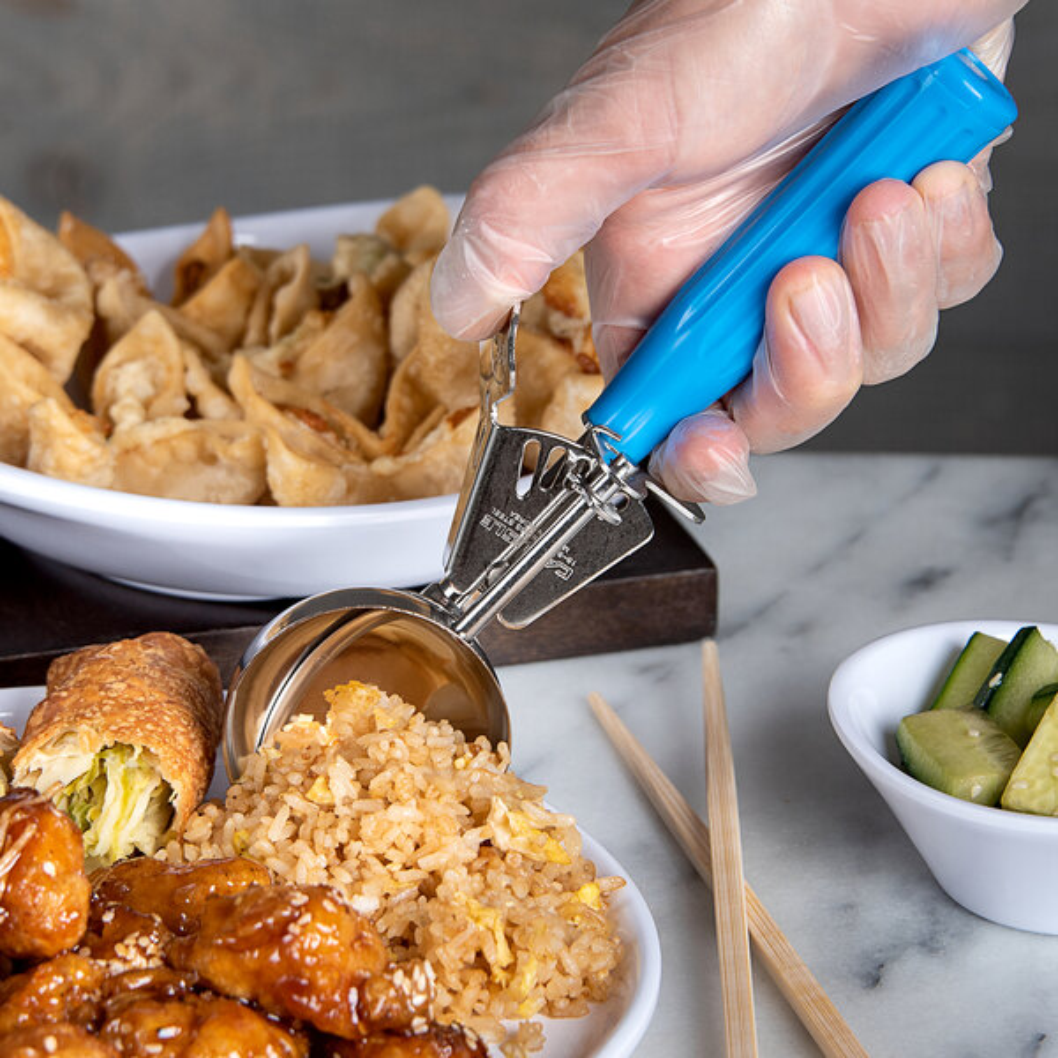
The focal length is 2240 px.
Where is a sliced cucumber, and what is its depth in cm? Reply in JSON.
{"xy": [958, 752], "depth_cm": 44.5}
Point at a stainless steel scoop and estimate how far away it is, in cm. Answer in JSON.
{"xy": [595, 469], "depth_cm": 45.5}
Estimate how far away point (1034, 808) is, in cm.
43.2
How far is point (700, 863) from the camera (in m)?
0.47
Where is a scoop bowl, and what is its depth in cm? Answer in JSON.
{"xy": [358, 655], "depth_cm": 47.4}
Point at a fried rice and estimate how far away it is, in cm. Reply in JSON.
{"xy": [429, 856], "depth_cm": 41.9}
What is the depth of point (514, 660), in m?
0.56
